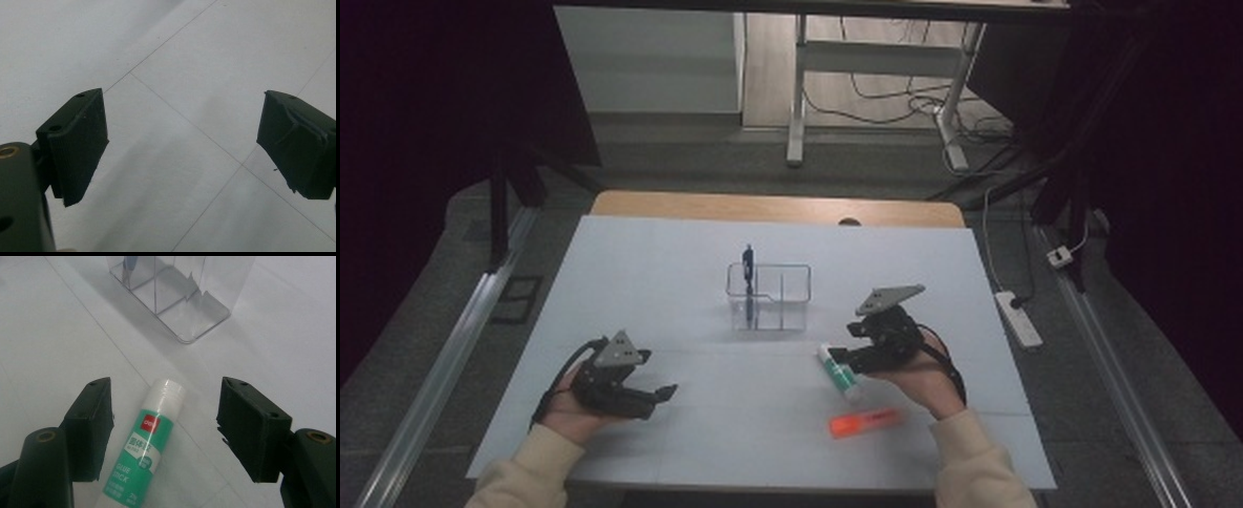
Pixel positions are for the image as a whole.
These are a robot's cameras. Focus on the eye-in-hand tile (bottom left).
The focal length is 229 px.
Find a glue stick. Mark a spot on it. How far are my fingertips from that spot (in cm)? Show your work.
Where the fingertips would meet: pixel (163, 394), depth ≈ 11.2 cm
Glue stick: pixel (145, 442), depth ≈ 14.1 cm
Ahead = object depth - fingertip depth = 14.1 - 11.2 = 2.9 cm
Right of the fingertips ≈ -0.9 cm
Down from the fingertips ≈ 3.1 cm
Distance = √(ahead² + right² + down²) = √(2.9² + (-0.9)² + 3.1²) = 4.3 cm
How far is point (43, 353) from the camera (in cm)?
20.4
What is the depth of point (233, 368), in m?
0.188
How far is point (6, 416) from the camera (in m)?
0.180
